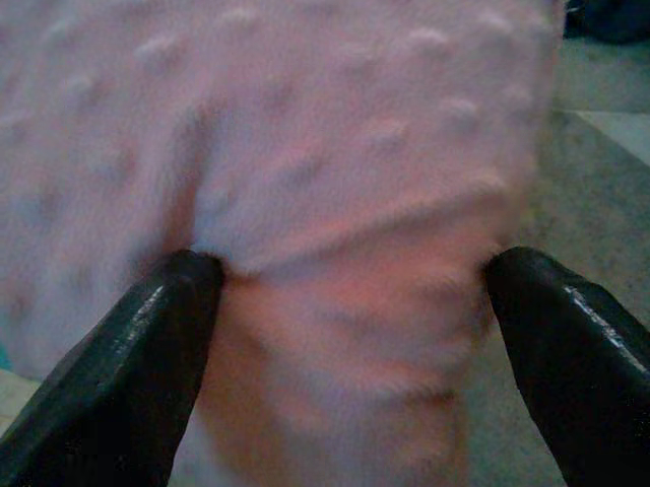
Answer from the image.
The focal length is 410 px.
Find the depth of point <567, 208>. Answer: Point <567, 208> sits about 44.4 centimetres away.
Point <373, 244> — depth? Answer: Roughly 8.9 centimetres.
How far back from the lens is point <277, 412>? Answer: Its depth is about 9.2 centimetres.
